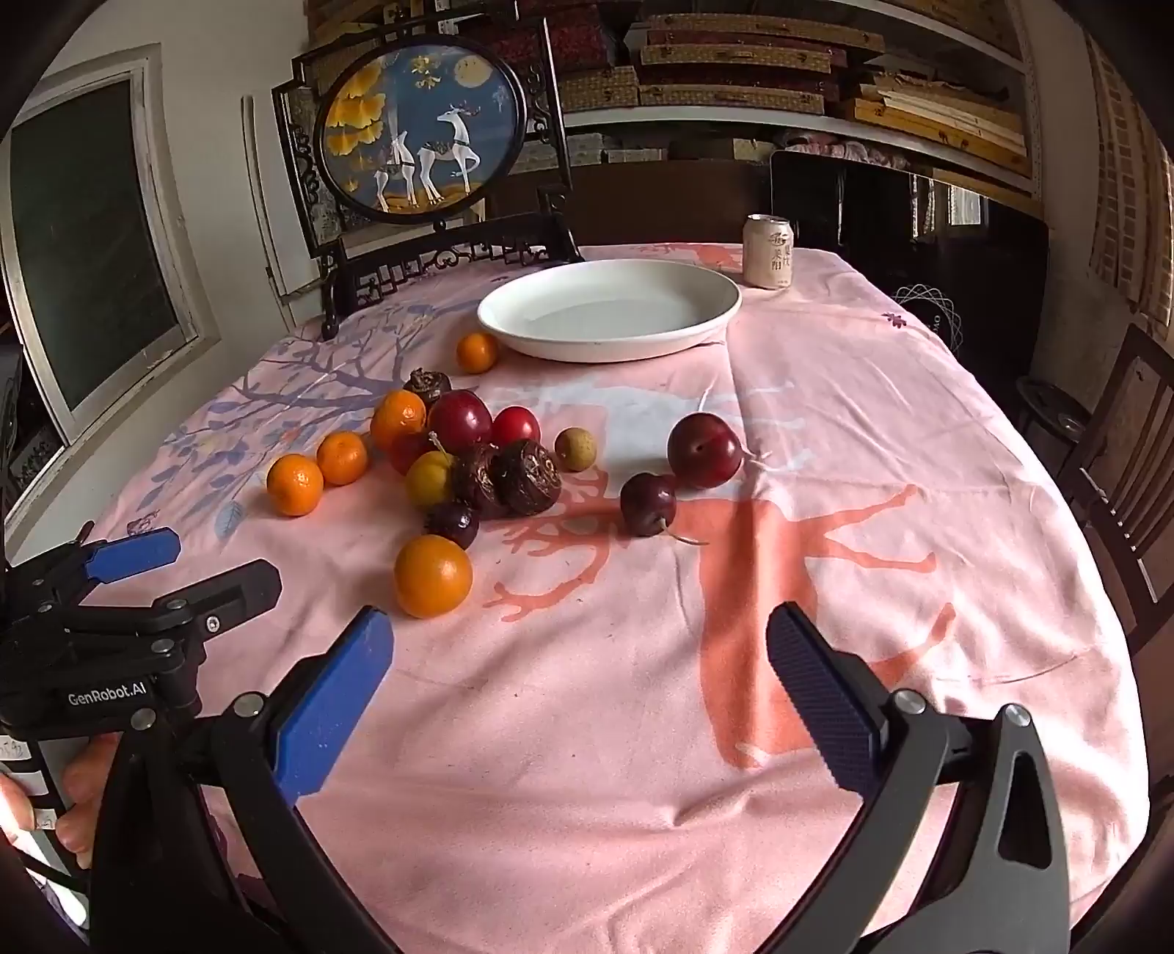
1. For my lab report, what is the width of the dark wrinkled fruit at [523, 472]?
33 mm.
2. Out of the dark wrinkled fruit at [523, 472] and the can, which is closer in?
The dark wrinkled fruit.
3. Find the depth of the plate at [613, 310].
447 mm.
